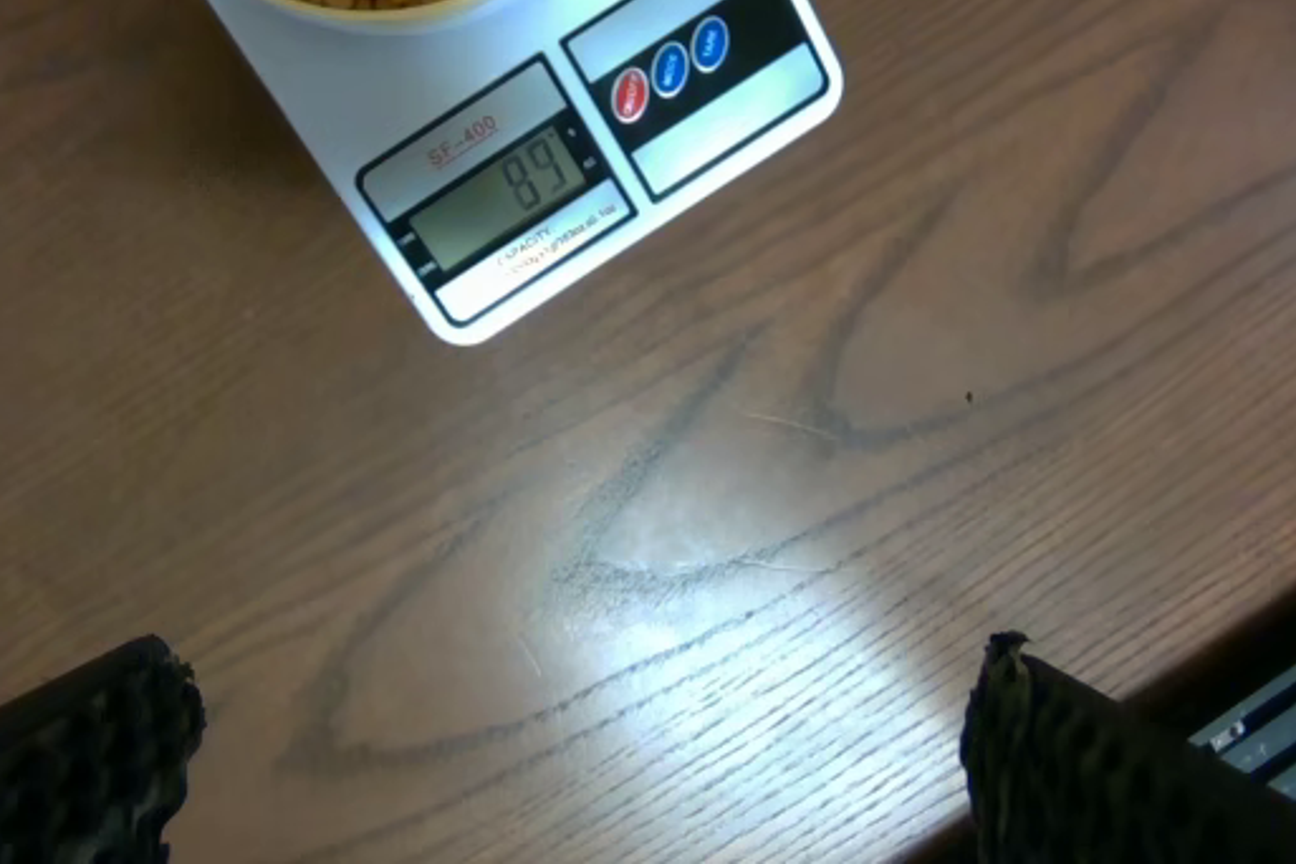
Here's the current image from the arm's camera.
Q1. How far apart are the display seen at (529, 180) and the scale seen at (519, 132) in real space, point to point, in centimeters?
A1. Best guess: 1.4 cm.

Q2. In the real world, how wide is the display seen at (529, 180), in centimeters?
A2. Around 2.0 cm across.

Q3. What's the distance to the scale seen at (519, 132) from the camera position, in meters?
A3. It's 0.244 m away.

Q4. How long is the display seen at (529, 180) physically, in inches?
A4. 2.0 in or so.

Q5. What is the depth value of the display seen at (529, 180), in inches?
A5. I'd estimate 9.8 in.

